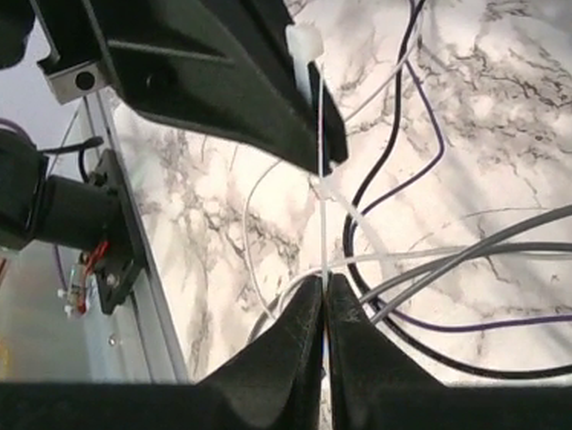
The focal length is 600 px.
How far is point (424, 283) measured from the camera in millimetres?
247

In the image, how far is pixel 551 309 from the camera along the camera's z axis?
7.87 inches

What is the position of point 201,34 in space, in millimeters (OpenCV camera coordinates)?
(-22, -47, 160)

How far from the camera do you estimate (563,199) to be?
20.7 cm

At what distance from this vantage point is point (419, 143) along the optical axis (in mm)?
276

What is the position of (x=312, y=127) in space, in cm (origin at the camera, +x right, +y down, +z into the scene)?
(0.7, -2.1, 14.4)

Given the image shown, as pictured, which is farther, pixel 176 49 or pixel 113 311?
pixel 113 311

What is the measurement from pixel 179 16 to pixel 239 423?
0.476ft

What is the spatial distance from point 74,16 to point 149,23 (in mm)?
29

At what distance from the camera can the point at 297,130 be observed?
0.15 metres

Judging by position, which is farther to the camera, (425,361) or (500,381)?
(425,361)

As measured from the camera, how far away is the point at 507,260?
22.0cm

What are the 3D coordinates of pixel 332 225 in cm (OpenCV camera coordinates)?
(2.5, 0.6, 31.2)

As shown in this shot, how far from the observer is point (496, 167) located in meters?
0.24

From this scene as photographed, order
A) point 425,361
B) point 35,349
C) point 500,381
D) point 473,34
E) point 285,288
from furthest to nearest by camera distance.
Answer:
point 35,349, point 285,288, point 473,34, point 425,361, point 500,381

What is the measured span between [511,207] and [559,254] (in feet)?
0.10

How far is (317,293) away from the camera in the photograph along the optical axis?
13.2 cm

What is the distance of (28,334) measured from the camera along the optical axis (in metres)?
0.73

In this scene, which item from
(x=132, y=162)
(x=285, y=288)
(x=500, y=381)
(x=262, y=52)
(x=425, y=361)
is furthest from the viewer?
(x=132, y=162)

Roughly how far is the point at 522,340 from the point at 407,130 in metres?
0.12

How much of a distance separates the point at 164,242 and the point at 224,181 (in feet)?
0.28

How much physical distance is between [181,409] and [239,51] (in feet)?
0.41

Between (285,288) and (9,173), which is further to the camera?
(9,173)
